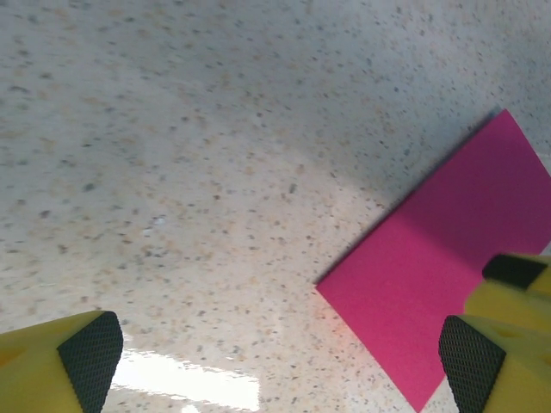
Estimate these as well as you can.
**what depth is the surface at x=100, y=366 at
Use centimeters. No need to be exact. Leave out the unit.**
8

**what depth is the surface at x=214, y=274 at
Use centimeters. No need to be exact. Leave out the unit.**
16

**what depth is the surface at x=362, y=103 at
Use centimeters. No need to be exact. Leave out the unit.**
19

